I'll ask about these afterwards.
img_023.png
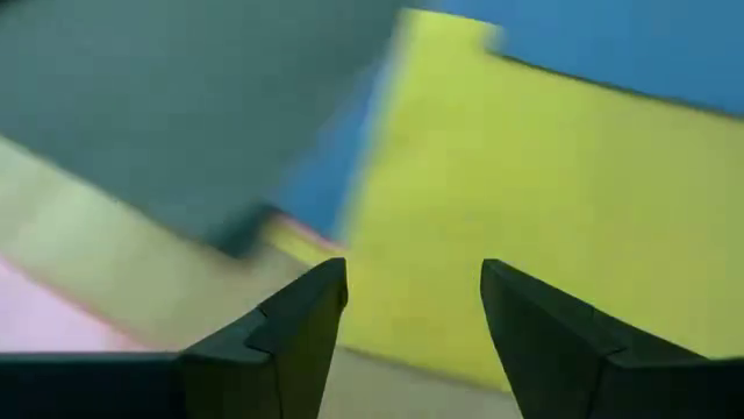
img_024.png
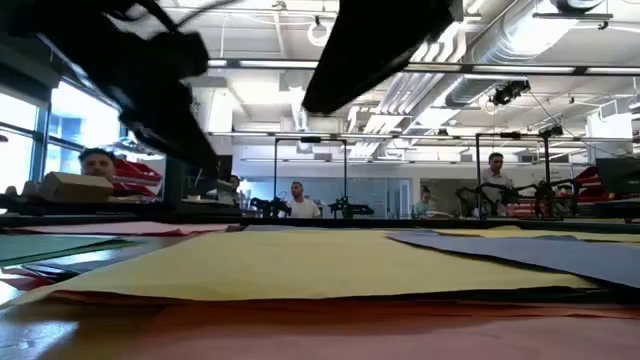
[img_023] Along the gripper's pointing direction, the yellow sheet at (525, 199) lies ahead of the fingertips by 10 centimeters.
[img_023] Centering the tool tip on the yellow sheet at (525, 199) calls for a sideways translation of 7 centimeters right.
